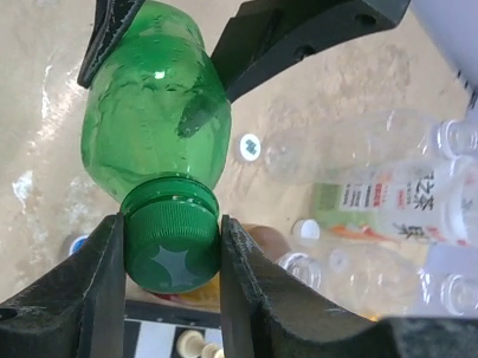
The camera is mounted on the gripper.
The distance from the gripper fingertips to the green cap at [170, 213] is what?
1.8cm.
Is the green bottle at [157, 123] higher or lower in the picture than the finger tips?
Higher.
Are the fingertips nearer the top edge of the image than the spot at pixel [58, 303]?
Yes.
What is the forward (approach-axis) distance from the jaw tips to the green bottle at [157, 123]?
3.2cm.
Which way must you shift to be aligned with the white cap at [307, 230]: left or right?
Right.
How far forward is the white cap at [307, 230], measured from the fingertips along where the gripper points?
20.8cm.
